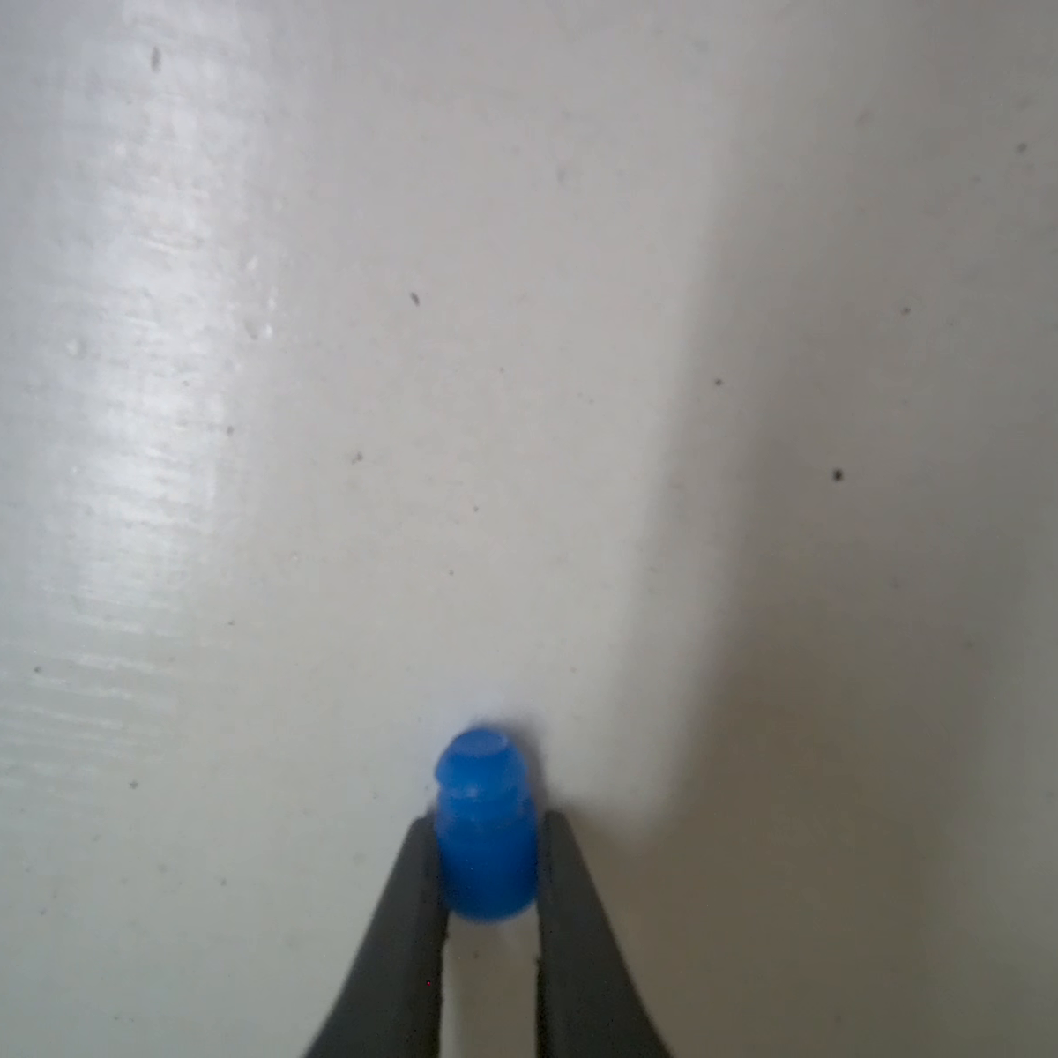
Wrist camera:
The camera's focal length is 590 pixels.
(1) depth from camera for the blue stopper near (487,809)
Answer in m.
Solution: Approximately 0.085 m
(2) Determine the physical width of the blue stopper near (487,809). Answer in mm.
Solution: Approximately 15 mm
